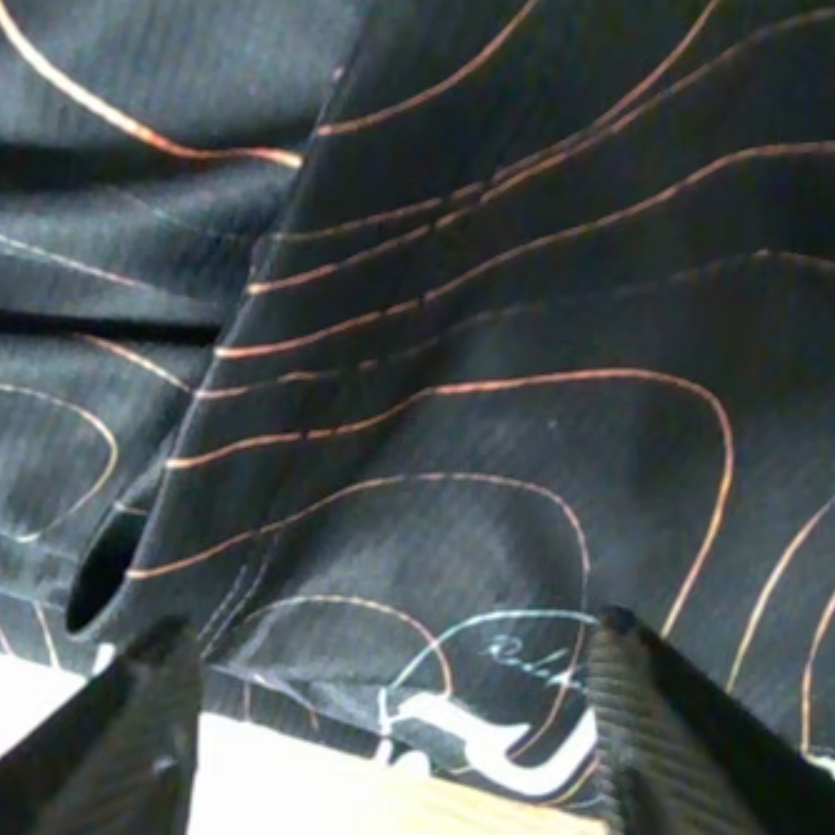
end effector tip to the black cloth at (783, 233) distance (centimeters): 7.8
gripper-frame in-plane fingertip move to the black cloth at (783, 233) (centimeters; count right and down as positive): (5.3, -4.4)
